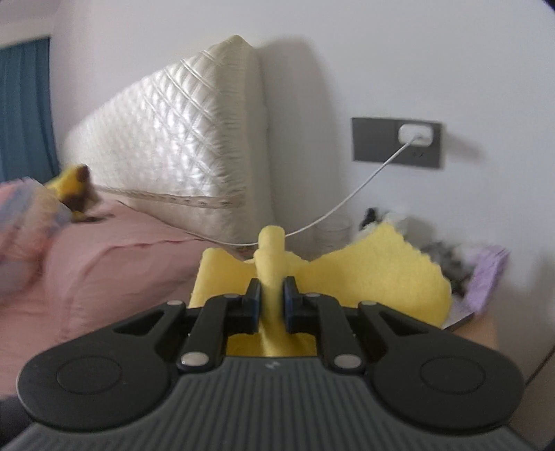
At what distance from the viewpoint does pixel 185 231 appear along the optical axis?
0.576 m

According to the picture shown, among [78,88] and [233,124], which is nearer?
[233,124]

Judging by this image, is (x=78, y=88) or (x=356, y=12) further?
(x=78, y=88)

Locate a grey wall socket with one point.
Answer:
(397, 142)

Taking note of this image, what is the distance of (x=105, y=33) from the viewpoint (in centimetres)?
79.7

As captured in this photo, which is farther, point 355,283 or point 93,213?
point 93,213

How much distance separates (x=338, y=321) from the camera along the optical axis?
0.074m

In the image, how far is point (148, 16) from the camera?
2.020 feet

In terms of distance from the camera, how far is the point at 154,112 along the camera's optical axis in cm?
55.2

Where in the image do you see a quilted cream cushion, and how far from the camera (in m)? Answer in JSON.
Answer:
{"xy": [173, 148], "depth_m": 0.545}

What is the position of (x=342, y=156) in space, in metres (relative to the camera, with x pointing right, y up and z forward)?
(0.137, 0.130, 0.479)

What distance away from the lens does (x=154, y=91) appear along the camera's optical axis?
0.541 metres

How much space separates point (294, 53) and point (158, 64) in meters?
0.497

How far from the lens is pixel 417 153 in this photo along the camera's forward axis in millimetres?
391

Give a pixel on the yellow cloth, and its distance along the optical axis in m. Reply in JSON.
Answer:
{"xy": [364, 277], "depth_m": 0.139}

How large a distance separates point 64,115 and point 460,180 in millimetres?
2375

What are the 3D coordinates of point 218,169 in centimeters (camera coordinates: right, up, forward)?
(-10.4, 10.6, 49.4)

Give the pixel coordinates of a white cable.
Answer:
(362, 185)

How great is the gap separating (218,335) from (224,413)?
2.8 cm

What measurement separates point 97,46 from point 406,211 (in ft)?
4.954

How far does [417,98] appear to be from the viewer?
0.356 metres
